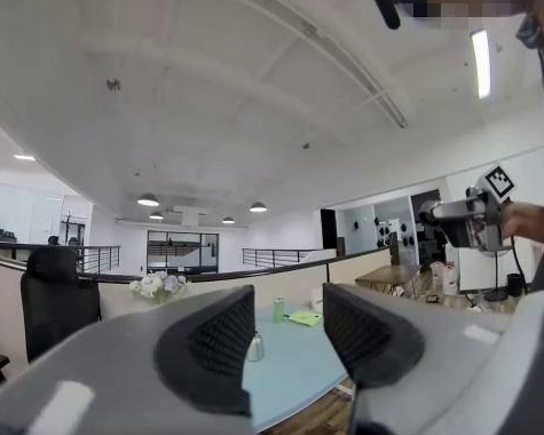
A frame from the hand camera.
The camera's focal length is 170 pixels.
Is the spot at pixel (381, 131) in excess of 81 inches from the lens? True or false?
True
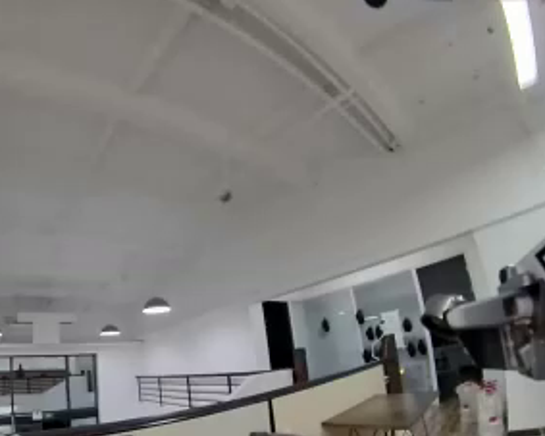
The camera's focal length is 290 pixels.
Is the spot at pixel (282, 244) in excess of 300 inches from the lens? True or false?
False
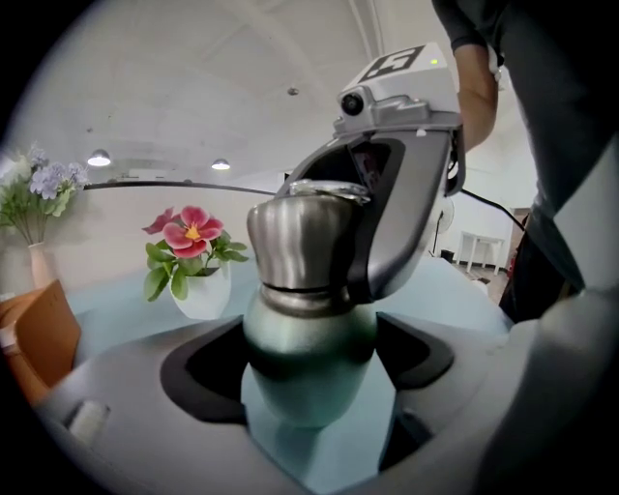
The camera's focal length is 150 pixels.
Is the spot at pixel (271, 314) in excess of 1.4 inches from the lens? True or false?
True
